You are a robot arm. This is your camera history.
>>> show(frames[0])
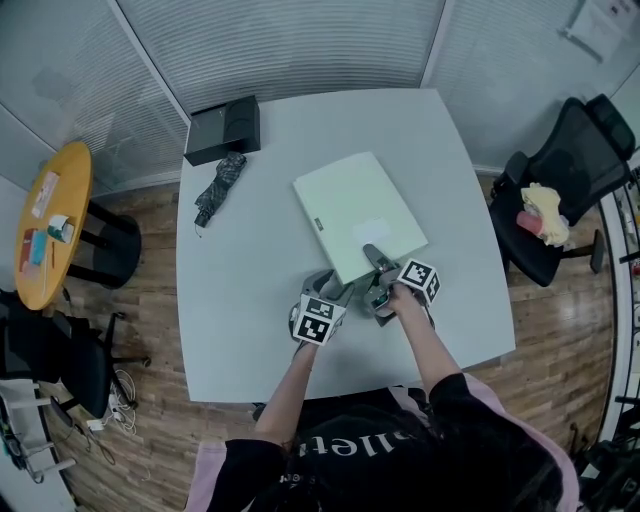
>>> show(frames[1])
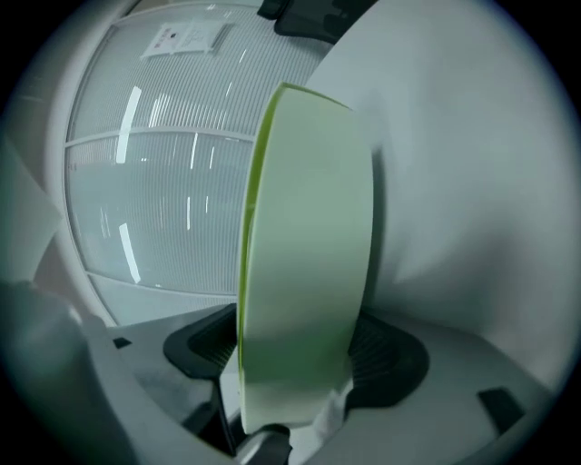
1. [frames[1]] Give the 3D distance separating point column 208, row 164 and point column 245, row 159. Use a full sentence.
From point column 208, row 164 to point column 245, row 159 it is 19.3 cm.
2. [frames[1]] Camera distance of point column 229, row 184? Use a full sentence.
The camera sees point column 229, row 184 at a depth of 66.1 cm.
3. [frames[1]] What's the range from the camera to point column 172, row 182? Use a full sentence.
In camera coordinates, point column 172, row 182 has a depth of 56.2 cm.
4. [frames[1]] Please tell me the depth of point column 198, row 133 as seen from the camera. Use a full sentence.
Point column 198, row 133 has a depth from the camera of 51.2 cm.
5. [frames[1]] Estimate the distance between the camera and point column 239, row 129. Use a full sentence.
The photo places point column 239, row 129 at a depth of 56.3 cm.
